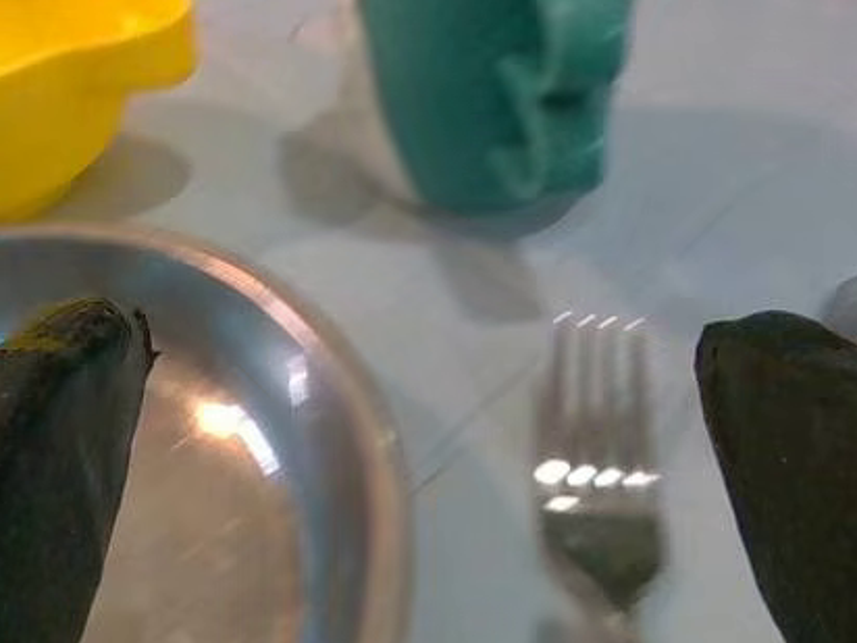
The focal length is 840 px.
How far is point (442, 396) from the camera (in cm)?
19.3
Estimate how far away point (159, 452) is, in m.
0.17
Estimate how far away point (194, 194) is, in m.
0.26
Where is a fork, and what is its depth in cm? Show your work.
Position in the image: (602, 508)
Edge pixels: (550, 556), (660, 552)
Size in pixels = sqrt((660 - 550)**2 + (556 - 552)**2) = 110 px
Physical size ~ 2.0 cm
Depth = focal length * physical size / size in pixels = 840 * 2.0 / 110 = 15.3 cm
